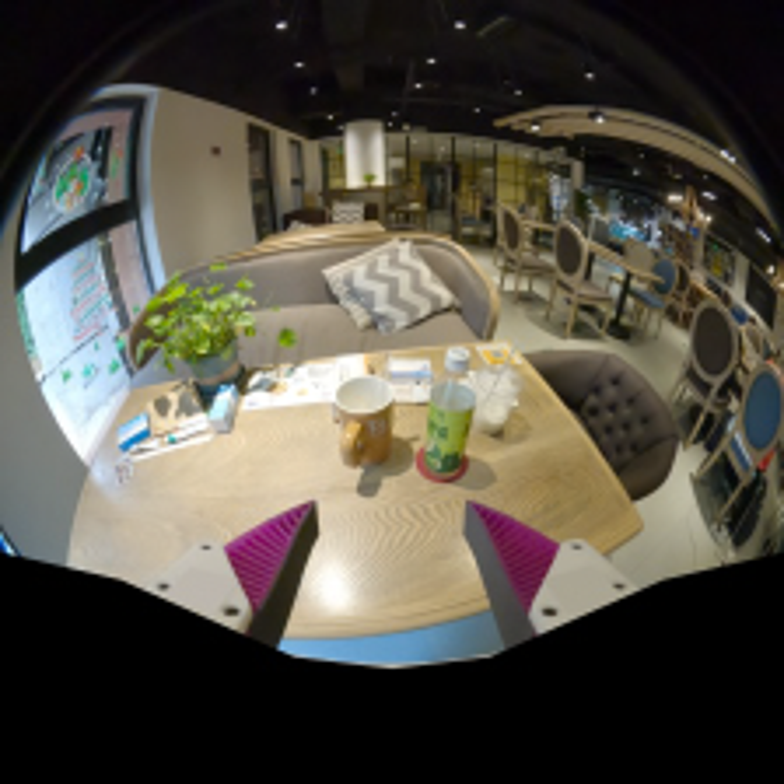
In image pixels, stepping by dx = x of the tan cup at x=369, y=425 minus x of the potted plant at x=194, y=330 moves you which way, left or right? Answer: Right.
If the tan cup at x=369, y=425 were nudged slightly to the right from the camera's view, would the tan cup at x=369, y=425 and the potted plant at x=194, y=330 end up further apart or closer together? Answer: Further apart.
